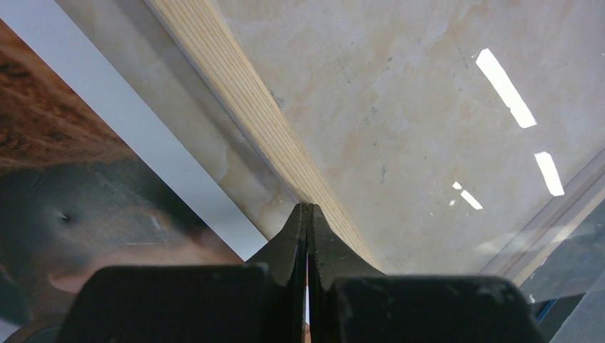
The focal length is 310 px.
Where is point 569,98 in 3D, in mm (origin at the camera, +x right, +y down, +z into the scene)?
(212, -59, 247)

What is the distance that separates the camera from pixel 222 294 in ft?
0.102

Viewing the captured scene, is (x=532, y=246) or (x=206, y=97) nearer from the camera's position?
(x=206, y=97)

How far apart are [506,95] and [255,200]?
0.622 ft

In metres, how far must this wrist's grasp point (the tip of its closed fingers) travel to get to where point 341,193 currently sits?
0.037

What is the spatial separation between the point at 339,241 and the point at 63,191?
10.9 centimetres

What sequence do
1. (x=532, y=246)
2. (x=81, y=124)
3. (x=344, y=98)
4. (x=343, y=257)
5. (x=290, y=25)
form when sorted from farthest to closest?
(x=532, y=246) > (x=344, y=98) > (x=290, y=25) > (x=81, y=124) > (x=343, y=257)

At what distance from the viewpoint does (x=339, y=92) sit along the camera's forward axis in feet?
0.528

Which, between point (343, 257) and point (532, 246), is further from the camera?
point (532, 246)

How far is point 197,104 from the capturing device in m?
0.134

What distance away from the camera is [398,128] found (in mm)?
184

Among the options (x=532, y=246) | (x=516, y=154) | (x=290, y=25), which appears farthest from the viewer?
(x=532, y=246)

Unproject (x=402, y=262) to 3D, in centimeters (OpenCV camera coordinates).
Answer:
(6.8, 6.5, 22.1)

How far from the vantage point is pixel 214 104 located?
137 millimetres

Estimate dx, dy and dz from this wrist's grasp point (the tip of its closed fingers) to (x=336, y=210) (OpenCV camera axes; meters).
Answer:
(0.016, 0.002, 0.018)

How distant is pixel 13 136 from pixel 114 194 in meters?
0.038

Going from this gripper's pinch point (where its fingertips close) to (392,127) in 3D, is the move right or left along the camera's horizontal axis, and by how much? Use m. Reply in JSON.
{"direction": "right", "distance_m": 0.050}

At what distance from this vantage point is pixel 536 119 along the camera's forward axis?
23.7 centimetres

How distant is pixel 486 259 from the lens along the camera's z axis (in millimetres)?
266

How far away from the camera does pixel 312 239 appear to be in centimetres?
9.8

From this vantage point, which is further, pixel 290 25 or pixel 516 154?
pixel 516 154

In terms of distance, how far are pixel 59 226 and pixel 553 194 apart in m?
0.361

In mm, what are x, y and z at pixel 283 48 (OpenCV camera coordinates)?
(-11, -57, 143)

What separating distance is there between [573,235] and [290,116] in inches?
12.79

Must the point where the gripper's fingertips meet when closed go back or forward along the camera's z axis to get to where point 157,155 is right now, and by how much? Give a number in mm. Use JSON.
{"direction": "back", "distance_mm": 21}

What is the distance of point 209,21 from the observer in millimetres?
119

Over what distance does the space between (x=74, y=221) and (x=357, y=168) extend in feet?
0.451
